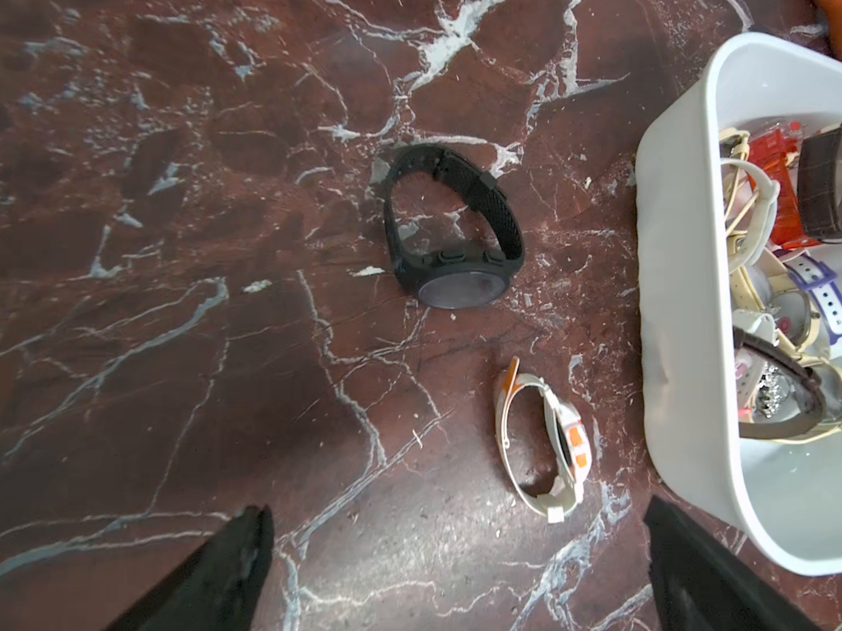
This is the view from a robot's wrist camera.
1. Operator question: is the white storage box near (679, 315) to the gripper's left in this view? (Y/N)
N.
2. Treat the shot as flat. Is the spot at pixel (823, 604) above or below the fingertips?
Below.
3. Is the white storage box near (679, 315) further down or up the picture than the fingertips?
Up.
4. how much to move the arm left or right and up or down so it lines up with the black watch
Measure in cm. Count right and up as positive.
-0.2, 2.3
